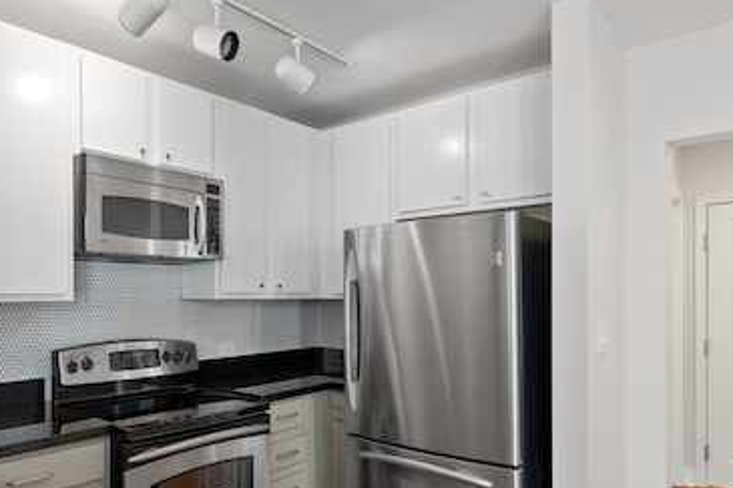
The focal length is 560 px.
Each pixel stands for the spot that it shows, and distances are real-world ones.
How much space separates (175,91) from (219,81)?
1.62 feet

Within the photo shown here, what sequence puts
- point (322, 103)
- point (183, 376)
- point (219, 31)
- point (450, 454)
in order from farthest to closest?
point (322, 103), point (183, 376), point (450, 454), point (219, 31)

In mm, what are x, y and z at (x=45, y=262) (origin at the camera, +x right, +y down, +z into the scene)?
(-1253, 68, 2006)

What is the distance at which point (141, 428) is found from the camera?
1954 mm

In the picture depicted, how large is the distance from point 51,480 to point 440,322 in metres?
1.62

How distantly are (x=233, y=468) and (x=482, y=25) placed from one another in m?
2.21

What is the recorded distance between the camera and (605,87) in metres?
2.64

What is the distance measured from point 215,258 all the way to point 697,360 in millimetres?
3617

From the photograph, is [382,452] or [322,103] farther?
[322,103]

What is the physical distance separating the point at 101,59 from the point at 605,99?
7.08 feet

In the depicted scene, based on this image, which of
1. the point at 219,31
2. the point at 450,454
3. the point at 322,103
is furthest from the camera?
the point at 322,103

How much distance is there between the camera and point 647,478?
2.83 m

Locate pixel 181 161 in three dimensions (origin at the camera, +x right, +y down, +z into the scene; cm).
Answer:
(-89, -39, 260)

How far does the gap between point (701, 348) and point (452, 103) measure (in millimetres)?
2745

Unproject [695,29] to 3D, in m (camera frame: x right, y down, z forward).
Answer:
(1.43, -0.95, 2.84)

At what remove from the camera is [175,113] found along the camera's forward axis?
258 centimetres

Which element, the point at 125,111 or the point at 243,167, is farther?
the point at 243,167

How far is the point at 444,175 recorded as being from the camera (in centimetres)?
311

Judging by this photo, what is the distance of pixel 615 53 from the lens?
2.81 metres

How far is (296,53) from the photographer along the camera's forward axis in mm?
2600

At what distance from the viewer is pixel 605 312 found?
2.47m

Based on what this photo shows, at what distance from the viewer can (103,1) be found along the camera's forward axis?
209 cm

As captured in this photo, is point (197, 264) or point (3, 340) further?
point (197, 264)
